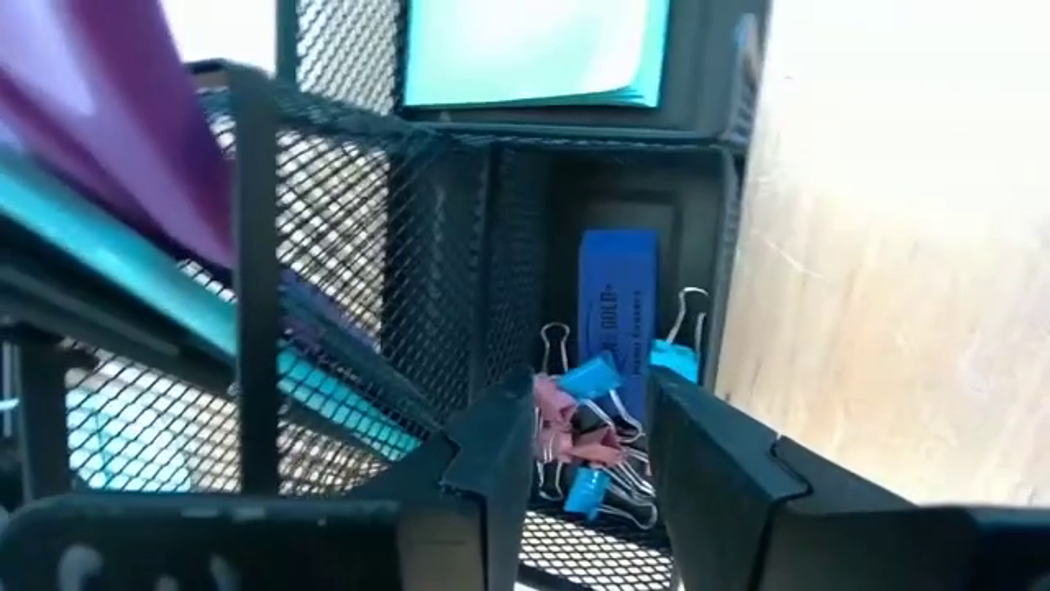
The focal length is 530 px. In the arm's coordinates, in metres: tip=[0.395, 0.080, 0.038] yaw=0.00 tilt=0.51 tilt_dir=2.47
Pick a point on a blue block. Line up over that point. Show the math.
Blue block: at (619, 304)
Going straight down, the gripper lands at: (627, 363)
Offset right in the picture ≈ -0.002 m
Offset up in the picture ≈ 0.016 m
Picture right, in the arm's axes = (cos(yaw), sin(yaw)) = (cos(0.00), sin(0.00)) = (1.000, 0.000)
Picture up, in the arm's axes = (-sin(yaw), cos(yaw)) = (0.000, 1.000)
Move = offset right × picture right + offset up × picture up = -0.002 × (1.000, 0.000) + 0.016 × (0.000, 1.000) = (-0.002, 0.016) m
Target = tip + move = (0.395, 0.080) + (-0.002, 0.016) = (0.393, 0.096) m
Length of the move = √((-0.002)² + 0.016²) = 0.016 m
Already lined up (within 0.02 m)? 0.016 < 0.02, so yes
